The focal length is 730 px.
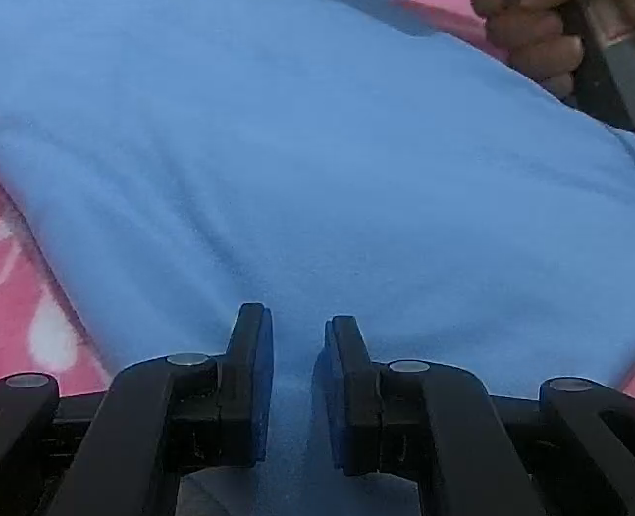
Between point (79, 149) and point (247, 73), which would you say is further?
point (247, 73)

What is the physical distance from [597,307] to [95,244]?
13.3cm

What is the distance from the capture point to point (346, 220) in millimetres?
188

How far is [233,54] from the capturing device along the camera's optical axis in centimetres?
24.0

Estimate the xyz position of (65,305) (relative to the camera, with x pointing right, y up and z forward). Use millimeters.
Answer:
(-55, -11, 157)

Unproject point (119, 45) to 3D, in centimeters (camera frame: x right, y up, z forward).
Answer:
(-6.3, 6.6, 22.1)

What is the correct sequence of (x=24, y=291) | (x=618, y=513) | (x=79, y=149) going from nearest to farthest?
(x=618, y=513) < (x=24, y=291) < (x=79, y=149)

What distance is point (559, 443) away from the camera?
8.9cm

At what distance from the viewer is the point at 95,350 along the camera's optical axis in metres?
0.149

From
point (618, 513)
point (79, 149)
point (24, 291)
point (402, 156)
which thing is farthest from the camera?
point (402, 156)

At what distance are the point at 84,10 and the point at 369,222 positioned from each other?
0.414 feet

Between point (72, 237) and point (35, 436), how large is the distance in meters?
0.082

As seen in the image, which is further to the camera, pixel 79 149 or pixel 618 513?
pixel 79 149

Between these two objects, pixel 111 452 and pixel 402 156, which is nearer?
pixel 111 452

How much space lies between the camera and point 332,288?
172 millimetres

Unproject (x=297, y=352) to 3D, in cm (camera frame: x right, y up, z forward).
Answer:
(-0.4, -2.0, 15.6)

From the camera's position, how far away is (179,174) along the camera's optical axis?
18.4 cm

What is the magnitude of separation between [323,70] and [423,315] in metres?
0.109

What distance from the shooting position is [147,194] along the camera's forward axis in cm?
17.6

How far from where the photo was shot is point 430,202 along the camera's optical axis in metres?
0.202

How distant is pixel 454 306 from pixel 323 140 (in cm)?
6.5

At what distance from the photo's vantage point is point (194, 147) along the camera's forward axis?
0.629ft

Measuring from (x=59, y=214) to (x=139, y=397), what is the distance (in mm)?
85
